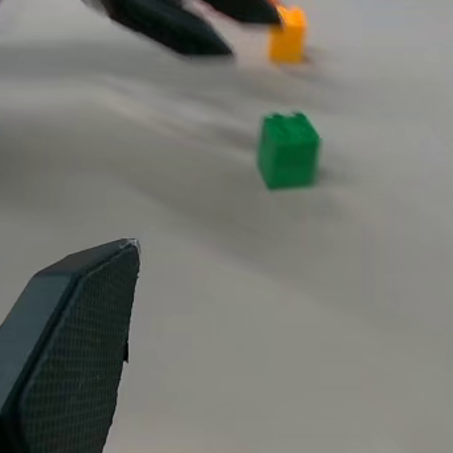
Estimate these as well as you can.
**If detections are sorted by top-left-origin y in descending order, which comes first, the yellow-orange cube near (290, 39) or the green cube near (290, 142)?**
the green cube

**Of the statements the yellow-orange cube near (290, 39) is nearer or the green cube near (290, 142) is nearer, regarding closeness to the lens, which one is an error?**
the yellow-orange cube is nearer

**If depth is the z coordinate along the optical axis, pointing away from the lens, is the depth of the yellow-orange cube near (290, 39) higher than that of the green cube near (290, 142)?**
yes

